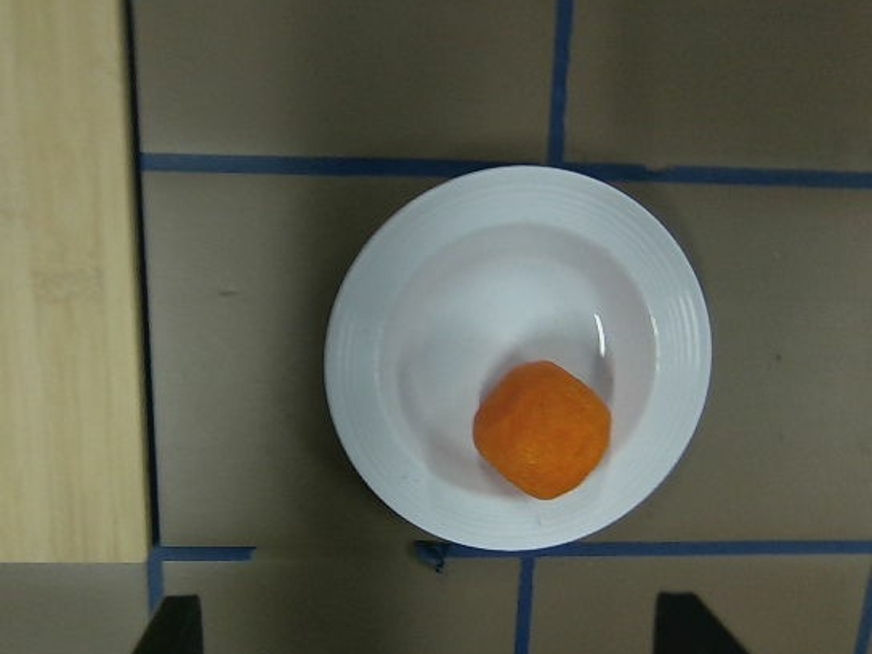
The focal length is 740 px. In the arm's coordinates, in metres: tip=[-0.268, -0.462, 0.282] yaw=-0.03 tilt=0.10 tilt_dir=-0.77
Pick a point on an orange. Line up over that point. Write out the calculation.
Orange: pixel (542, 425)
Spot straight below the gripper: (352, 364)
Gap right in the picture ≈ 0.099 m
Gap up in the picture ≈ -0.030 m
Picture right, in the arm's axes = (cos(yaw), sin(yaw)) = (cos(-0.03), sin(-0.03)) = (1.000, -0.030)
Picture up, in the arm's axes = (-sin(yaw), cos(yaw)) = (0.030, 1.000)
Move = gap right × picture right + gap up × picture up = 0.099 × (1.000, -0.030) + (-0.030) × (0.030, 1.000) = (0.098, -0.033) m
New position = tip + move = (-0.268, -0.462) + (0.098, -0.033) = (-0.170, -0.495) m
Length of the move = √(0.098² + (-0.033)²) = 0.103 m
Lined up before the move (within 0.02 m)? 0.103 ≥ 0.02, so no
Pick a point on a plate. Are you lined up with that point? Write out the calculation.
Plate: pixel (513, 265)
Spot straight below the gripper: (352, 364)
Gap right in the picture ≈ 0.097 m
Gap up in the picture ≈ 0.052 m
Picture right, in the arm's axes = (cos(yaw), sin(yaw)) = (cos(-0.03), sin(-0.03)) = (1.000, -0.030)
Picture up, in the arm's axes = (-sin(yaw), cos(yaw)) = (0.030, 1.000)
Move = gap right × picture right + gap up × picture up = 0.097 × (1.000, -0.030) + 0.052 × (0.030, 1.000) = (0.099, 0.049) m
New position = tip + move = (-0.268, -0.462) + (0.099, 0.049) = (-0.169, -0.413) m
Length of the move = √(0.099² + 0.049²) = 0.110 m
Lined up (within 0.02 m)? 0.110 ≥ 0.02, so no
